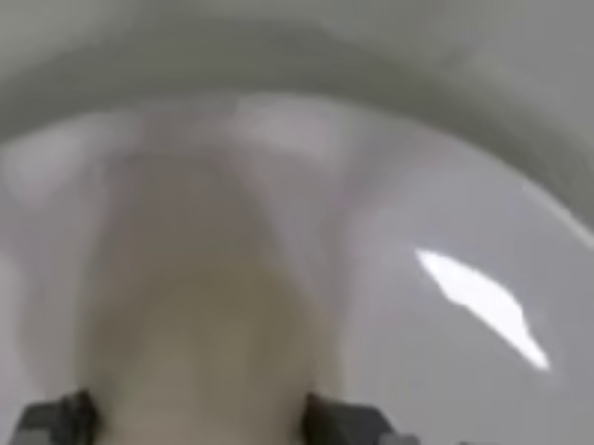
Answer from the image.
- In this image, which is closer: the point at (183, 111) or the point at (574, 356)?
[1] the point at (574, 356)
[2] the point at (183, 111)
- 2
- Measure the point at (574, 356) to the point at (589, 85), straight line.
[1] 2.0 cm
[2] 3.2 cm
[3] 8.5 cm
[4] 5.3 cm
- 3
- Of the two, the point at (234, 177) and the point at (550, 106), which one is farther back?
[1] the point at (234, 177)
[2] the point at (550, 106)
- 2
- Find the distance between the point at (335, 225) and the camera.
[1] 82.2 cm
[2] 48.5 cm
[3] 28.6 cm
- 3
